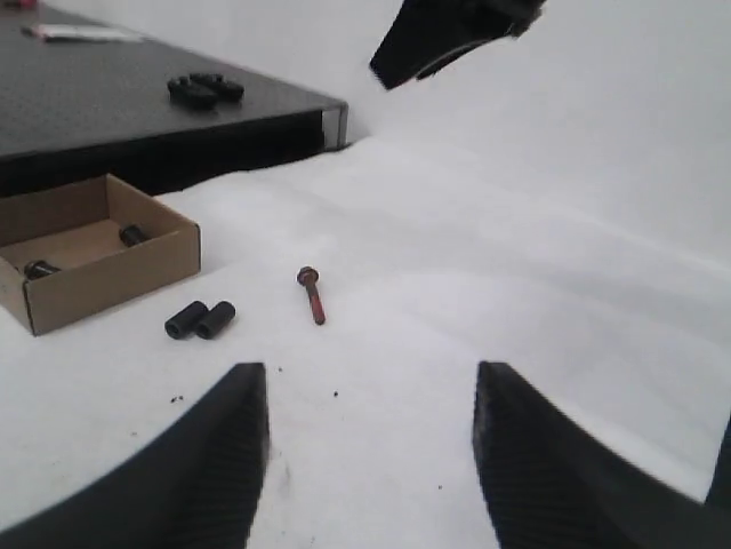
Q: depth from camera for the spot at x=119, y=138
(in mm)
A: 651
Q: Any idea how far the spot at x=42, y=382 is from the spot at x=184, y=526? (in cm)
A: 36.8
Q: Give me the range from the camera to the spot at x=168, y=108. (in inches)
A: 30.8
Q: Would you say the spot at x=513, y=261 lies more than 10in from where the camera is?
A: Yes.
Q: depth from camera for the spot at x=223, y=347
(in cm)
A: 43.1
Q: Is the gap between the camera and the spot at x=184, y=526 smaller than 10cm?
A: Yes.
